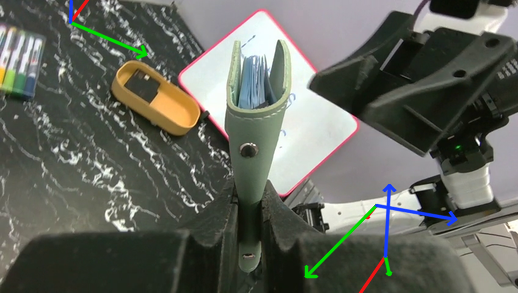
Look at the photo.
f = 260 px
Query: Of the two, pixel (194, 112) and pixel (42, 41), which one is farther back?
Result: pixel (194, 112)
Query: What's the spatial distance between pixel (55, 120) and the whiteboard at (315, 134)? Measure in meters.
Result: around 0.564 meters
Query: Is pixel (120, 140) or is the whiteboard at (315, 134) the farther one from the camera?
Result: the whiteboard at (315, 134)
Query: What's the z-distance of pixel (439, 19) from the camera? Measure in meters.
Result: around 0.242 meters
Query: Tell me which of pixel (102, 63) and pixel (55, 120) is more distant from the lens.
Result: pixel (102, 63)
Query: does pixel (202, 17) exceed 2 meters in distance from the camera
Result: no
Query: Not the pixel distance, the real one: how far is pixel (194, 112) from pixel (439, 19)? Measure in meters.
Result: around 0.509 meters
